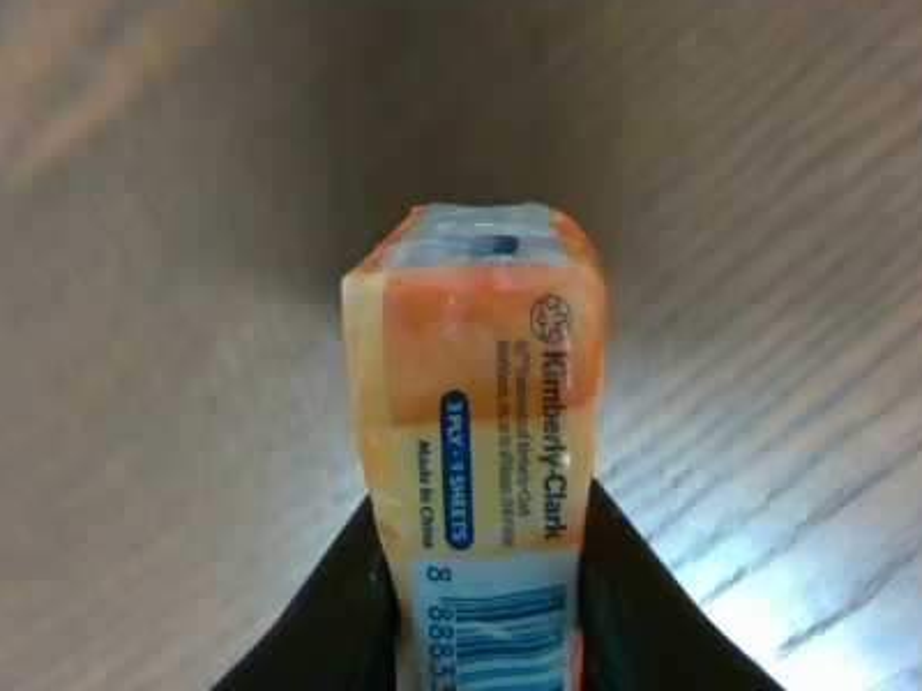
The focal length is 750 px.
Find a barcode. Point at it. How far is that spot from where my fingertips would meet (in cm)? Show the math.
Where the fingertips would meet: at (466, 547), depth ≈ 9.5 cm
Barcode: at (508, 625), depth ≈ 7.2 cm
Ahead = object depth - fingertip depth = 7.2 - 9.5 = -2.3 cm
Right of the fingertips ≈ 0.4 cm
Down from the fingertips ≈ -0.1 cm
Straight-line distance = √(ahead² + right² + down²) = √((-2.3)² + 0.4² + (-0.1)²) = 2.3 cm
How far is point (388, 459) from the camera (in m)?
0.071
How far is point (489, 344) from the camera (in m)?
0.067
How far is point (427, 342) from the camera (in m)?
0.068
